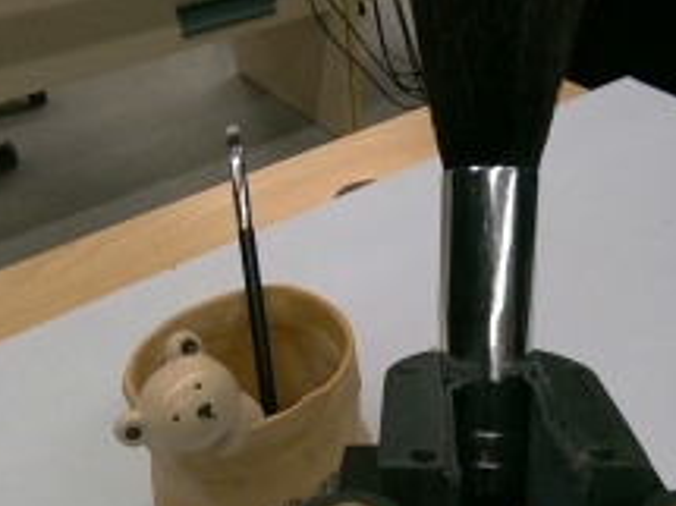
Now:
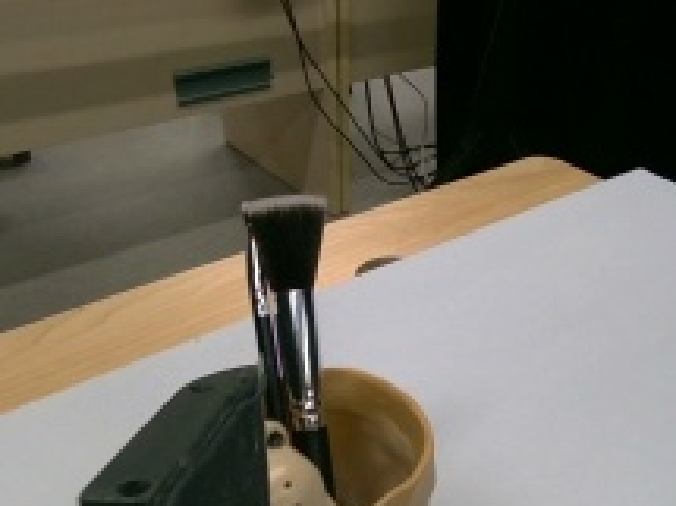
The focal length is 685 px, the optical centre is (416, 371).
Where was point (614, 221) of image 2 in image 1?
[594, 133]
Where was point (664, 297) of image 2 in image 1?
[636, 208]
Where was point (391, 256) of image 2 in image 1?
[369, 179]
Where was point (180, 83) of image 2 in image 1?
[183, 13]
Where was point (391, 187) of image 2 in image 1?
[406, 110]
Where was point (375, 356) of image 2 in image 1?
[343, 277]
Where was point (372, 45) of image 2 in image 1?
out of view
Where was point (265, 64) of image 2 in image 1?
out of view
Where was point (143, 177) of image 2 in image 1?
[158, 113]
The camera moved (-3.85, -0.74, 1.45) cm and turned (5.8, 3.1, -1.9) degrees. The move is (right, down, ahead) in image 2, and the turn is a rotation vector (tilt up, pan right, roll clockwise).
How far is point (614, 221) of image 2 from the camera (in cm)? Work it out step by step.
Match in image 1: (594, 133)
Lens distortion: small
Without the rotation = (594, 133) rotated by (-5.8, -3.1, 1.9) degrees = (557, 216)
Disparity in x = 557 - 614 = -57 px
Pixels from centre = 557 - 416 = 141 px
Depth = (focal length * move right - pixels from centre * move ahead) / disparity = (685 * (-3.85) - 141 * 1.45) / (-57) = (-2637.25 - 204.45) / (-57) = -2841.7 / (-57) = 49.9 cm
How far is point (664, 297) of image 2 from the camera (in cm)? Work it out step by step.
Match in image 1: (636, 208)
Lens distortion: small
Without the rotation = (636, 208) rotated by (-5.8, -3.1, 1.9) degrees = (596, 288)
Disparity in x = 596 - 664 = -68 px
Pixels from centre = 596 - 416 = 180 px
Depth = (focal length * move right - pixels from centre * move ahead) / disparity = (685 * (-3.85) - 180 * 1.45) / (-68) = (-2637.25 - 261) / (-68) = -2898.25 / (-68) = 42.6 cm
